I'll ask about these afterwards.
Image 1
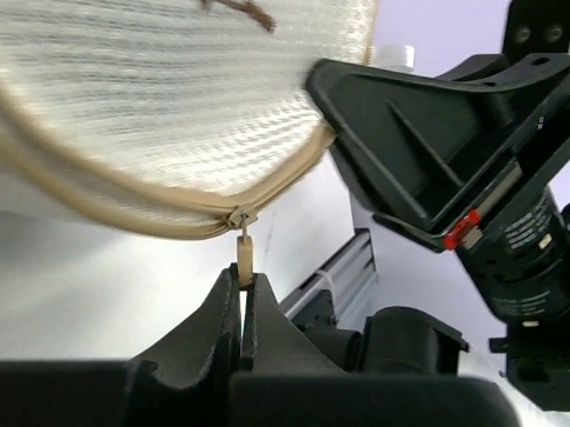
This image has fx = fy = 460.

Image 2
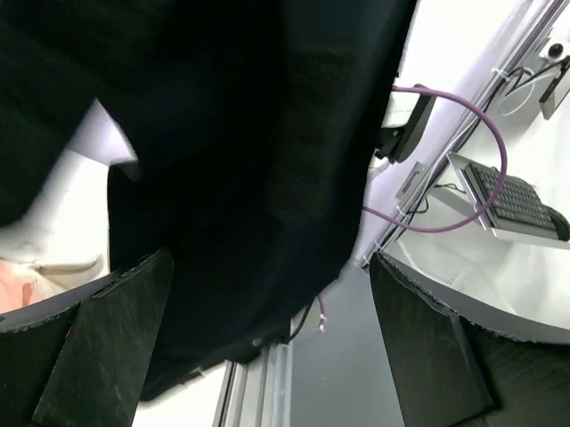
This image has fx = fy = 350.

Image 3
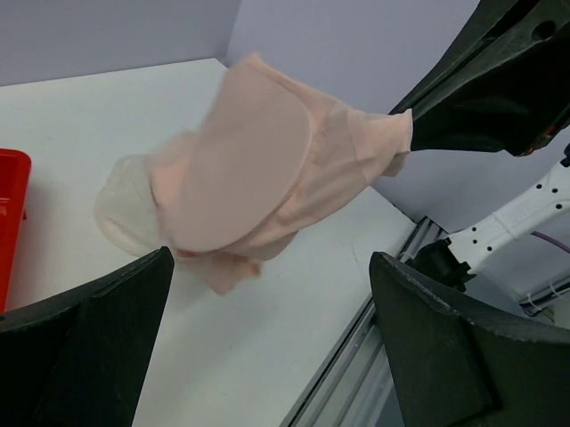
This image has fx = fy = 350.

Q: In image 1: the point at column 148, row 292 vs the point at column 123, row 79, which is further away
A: That would be the point at column 148, row 292.
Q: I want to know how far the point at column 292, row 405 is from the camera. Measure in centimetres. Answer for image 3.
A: Depth: 44.8 cm.
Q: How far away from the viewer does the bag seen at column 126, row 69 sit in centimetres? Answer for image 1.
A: Roughly 12.4 cm from the viewpoint.
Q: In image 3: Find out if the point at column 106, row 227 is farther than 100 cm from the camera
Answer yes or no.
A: No
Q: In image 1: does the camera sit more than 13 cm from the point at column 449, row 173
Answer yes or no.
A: Yes
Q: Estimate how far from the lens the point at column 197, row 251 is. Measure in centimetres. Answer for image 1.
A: The point at column 197, row 251 sits about 34.2 cm away.
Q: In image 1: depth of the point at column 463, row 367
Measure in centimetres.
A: About 37.8 cm.
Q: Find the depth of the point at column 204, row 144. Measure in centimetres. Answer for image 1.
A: Roughly 14.7 cm from the viewpoint.
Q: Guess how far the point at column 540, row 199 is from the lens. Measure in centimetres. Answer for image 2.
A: Its depth is about 90.2 cm.
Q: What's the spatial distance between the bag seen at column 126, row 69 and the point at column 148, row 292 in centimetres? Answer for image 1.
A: Somewhere around 19.9 cm.
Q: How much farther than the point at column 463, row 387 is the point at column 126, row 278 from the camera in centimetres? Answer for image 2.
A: The point at column 126, row 278 is farther by 3.7 cm.
